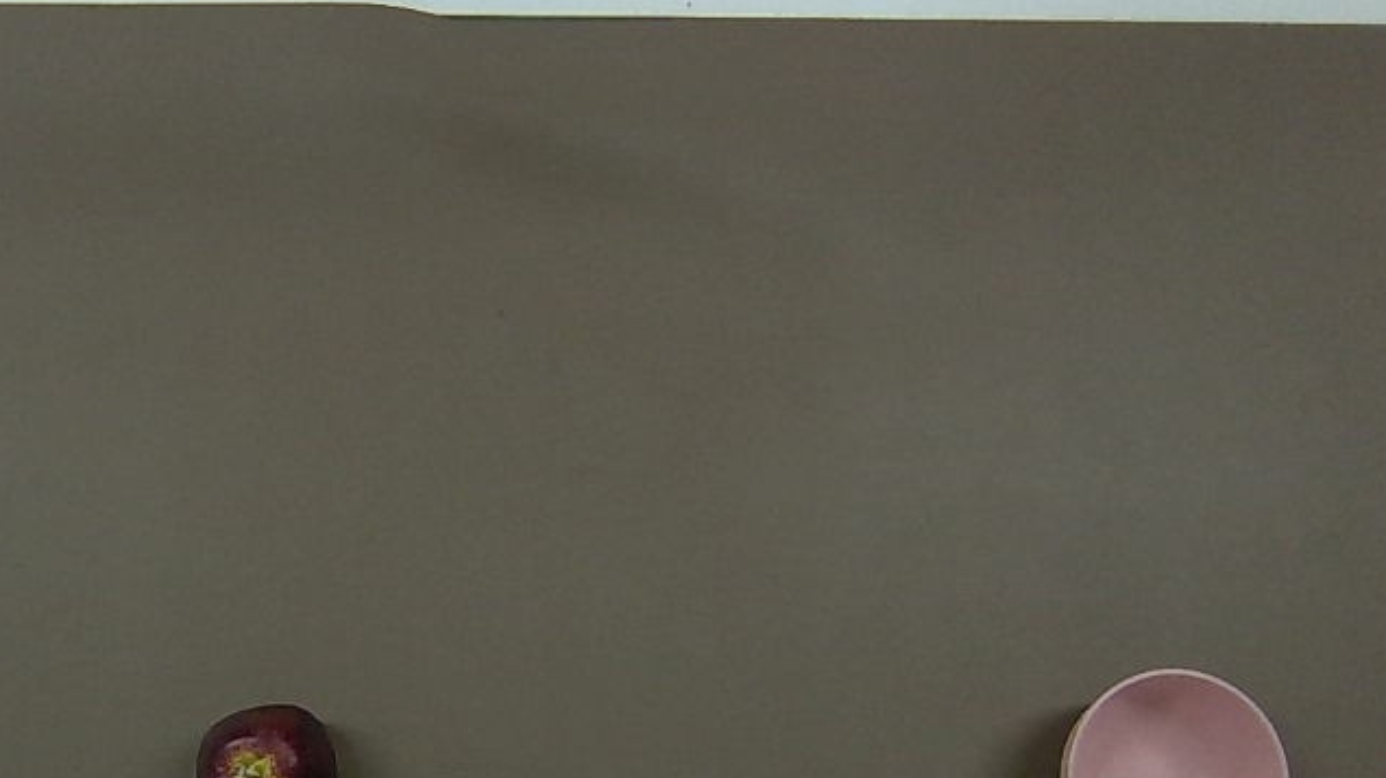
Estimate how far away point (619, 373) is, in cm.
89.7
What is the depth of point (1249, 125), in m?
0.93
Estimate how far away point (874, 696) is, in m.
0.88
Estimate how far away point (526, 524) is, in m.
0.89
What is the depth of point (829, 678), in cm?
87.9
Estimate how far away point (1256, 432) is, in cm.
89.6
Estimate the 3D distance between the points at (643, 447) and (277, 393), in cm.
22.2
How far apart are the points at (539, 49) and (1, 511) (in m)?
0.43
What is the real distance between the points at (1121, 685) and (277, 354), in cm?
52.9
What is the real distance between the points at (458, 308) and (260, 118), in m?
0.17
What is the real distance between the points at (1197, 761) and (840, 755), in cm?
20.3
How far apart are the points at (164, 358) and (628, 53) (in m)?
0.34
